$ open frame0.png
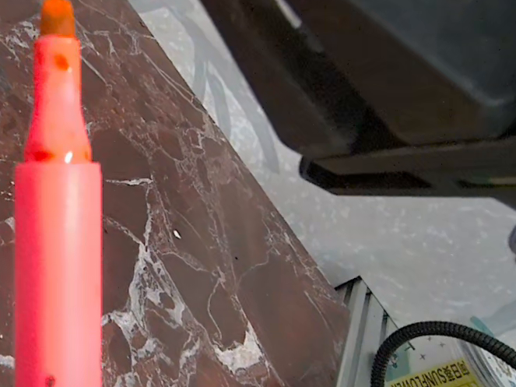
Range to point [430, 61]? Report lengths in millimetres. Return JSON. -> {"value_mm": 101}
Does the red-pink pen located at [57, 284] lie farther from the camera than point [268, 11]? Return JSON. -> {"value": false}
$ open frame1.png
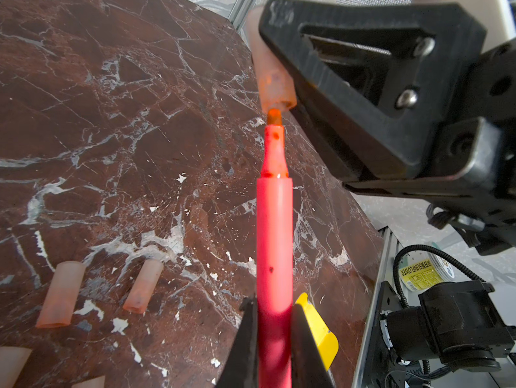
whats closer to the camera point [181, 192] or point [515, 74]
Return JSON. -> {"value": "point [515, 74]"}
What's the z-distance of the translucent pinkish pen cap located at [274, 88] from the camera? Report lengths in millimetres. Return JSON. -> {"value_mm": 86}
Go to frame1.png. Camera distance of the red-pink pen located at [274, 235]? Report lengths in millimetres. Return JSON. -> {"value_mm": 76}
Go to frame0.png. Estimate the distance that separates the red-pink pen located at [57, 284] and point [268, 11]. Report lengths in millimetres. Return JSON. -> {"value_mm": 74}
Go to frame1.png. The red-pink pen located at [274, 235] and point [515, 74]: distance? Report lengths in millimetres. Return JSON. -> {"value_mm": 93}
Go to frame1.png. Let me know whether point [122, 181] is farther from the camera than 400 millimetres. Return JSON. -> {"value": false}
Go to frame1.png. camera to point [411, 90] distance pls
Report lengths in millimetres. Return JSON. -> {"value_mm": 77}
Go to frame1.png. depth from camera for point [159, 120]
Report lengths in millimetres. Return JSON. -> {"value_mm": 287}
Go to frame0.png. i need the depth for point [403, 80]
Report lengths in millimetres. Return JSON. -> {"value_mm": 106}
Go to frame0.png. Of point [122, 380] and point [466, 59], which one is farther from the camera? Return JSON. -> {"value": "point [122, 380]"}
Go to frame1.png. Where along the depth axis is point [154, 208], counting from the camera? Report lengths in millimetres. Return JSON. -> {"value_mm": 226}
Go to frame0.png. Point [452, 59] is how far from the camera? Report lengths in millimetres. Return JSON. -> {"value_mm": 102}
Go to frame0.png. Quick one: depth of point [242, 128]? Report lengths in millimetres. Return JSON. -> {"value_mm": 669}
